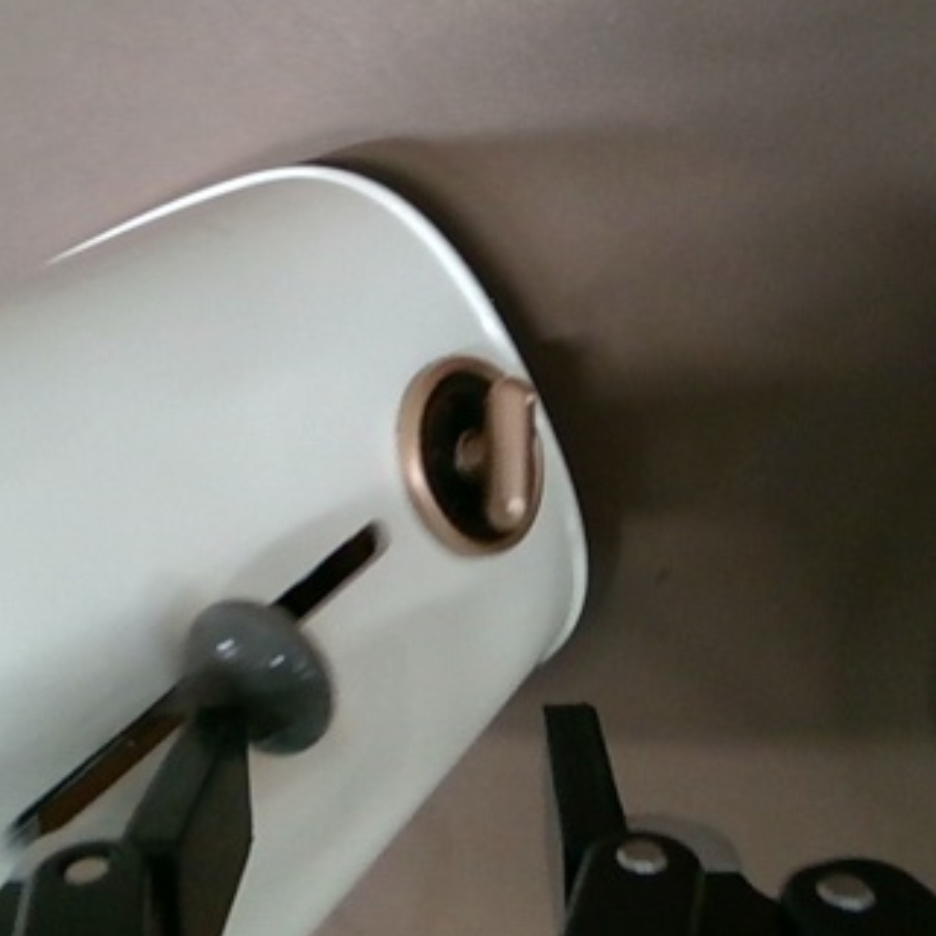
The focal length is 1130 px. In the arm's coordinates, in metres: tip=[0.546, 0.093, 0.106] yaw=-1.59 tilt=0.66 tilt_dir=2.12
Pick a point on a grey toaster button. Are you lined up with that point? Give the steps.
Grey toaster button: at (258, 668)
Where the gripper would land if lowered straight down: (708, 403)
Offset right in the picture ~ -0.019 m
Offset up in the picture ~ 0.009 m, ignoring height (the point only appears below the landing spot because of the viewpoint)
Picture right, in the arm's axes = (cos(yaw), sin(yaw)) = (cos(-1.59), sin(-1.59)) = (-0.019, -1.000)
Picture up, in the arm's axes = (-sin(yaw), cos(yaw)) = (1.000, -0.019)
Move = offset right * picture right + offset up * picture up = -0.019 * (-0.019, -1.000) + 0.009 * (1.000, -0.019) = (0.009, 0.019) m
Goal = tip + move = (0.546, 0.093) + (0.009, 0.019) = (0.555, 0.112) m
Distance to move = sqrt(0.009**2 + 0.019**2) = 0.021 m
Lined up (within 0.02 m)? 0.021 >= 0.02, so no
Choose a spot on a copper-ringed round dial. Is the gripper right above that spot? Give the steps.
Copper-ringed round dial: at (475, 457)
Where the gripper would land if lowered straight down: (708, 403)
Offset right in the picture ~ -0.026 m
Offset up in the picture ~ 0.005 m, ignoring height (the point only appears below the landing spot because of the viewpoint)
Picture right, in the arm's axes = (cos(yaw), sin(yaw)) = (cos(-1.59), sin(-1.59)) = (-0.019, -1.000)
Picture up, in the arm's axes = (-sin(yaw), cos(yaw)) = (1.000, -0.019)
Move = offset right * picture right + offset up * picture up = -0.026 * (-0.019, -1.000) + 0.005 * (1.000, -0.019) = (0.005, 0.026) m
Goal = tip + move = (0.546, 0.093) + (0.005, 0.026) = (0.551, 0.119) m
Distance to move = sqrt(0.005**2 + 0.026**2) = 0.026 m
Lined up (within 0.02 m)? 0.026 >= 0.02, so no
